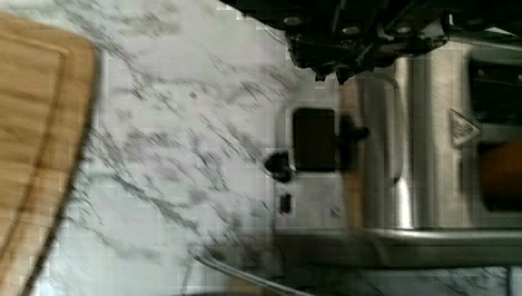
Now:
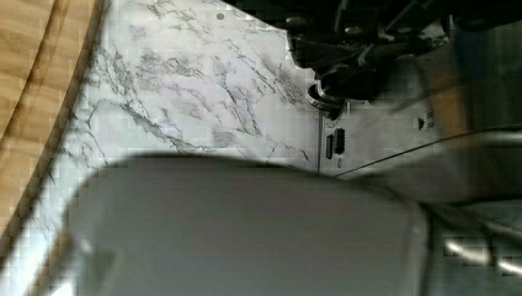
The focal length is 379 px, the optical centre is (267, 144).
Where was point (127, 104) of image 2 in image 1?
[117, 174]
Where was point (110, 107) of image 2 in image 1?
[103, 179]
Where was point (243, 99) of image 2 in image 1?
[213, 162]
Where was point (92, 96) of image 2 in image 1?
[88, 171]
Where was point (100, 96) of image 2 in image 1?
[94, 170]
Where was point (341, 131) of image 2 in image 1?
[288, 196]
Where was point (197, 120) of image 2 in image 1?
[175, 183]
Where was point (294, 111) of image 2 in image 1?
[255, 169]
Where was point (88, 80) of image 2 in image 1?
[83, 158]
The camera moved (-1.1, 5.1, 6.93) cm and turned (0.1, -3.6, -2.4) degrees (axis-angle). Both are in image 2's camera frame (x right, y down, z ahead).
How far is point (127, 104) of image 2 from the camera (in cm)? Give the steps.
Same point in image 1: (117, 174)
Lens distortion: small
Without the rotation = (117, 174) rotated by (-0.1, 3.6, 2.4) degrees = (143, 168)
Shift in y = 168 − 104 = 64 px
Pixels from centre = 168 − 144 = 24 px
Depth = (focal length × move down − pixels from centre × move ahead) / shift = (379 × 5.1 − 24 × 6.93) / 64 = (1932.9 − 166.32) / 64 = 1766.58 / 64 = 27.6 cm
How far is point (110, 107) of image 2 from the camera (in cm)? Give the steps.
Same point in image 1: (103, 179)
Lens distortion: small
Without the rotation = (103, 179) rotated by (-0.1, 3.6, 2.4) degrees = (129, 173)
Shift in y = 173 − 107 = 66 px
Pixels from centre = 173 − 144 = 29 px
Depth = (focal length × move down − pixels from centre × move ahead) / shift = (379 × 5.1 − 29 × 6.93) / 66 = (1932.9 − 200.97) / 66 = 1731.93 / 66 = 26.2 cm
